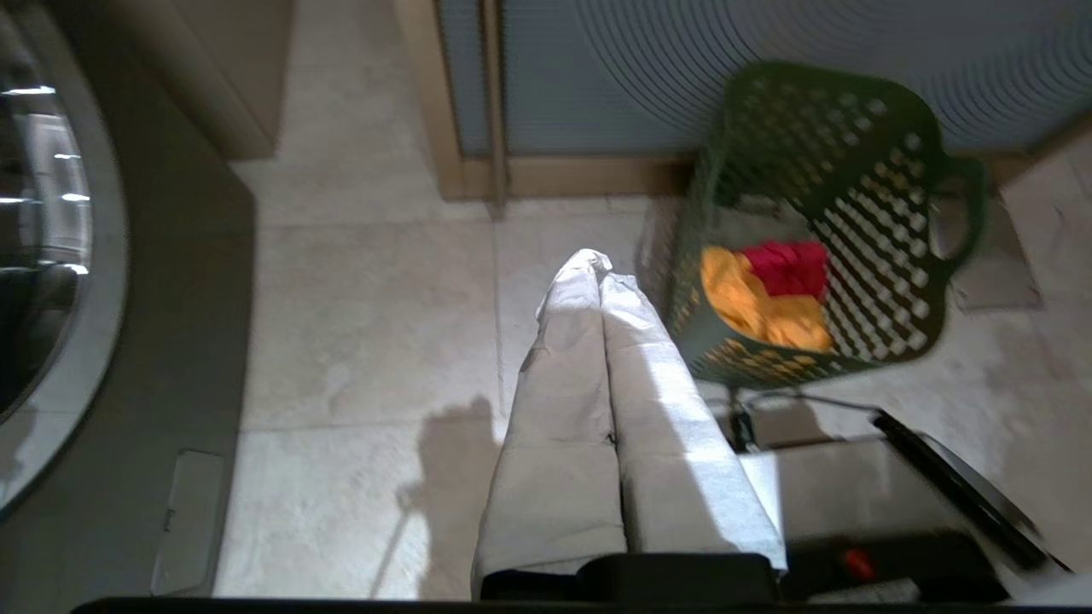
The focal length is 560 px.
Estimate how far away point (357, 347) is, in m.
0.923
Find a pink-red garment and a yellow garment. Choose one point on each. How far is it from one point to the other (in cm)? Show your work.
Pink-red garment: pixel (787, 263), depth ≈ 82.7 cm
Yellow garment: pixel (782, 321), depth ≈ 78.2 cm
Offset across the image ≈ 9.0 cm
Depth offset = 82.7 − 78.2 = 4.5 cm
Distance = √(offset across the image² + depth offset²) = √(9.0² + 4.5²) = 10.1 cm
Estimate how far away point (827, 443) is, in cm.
63.0
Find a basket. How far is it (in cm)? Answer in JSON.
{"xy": [824, 146], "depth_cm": 85.1}
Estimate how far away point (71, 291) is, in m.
0.513
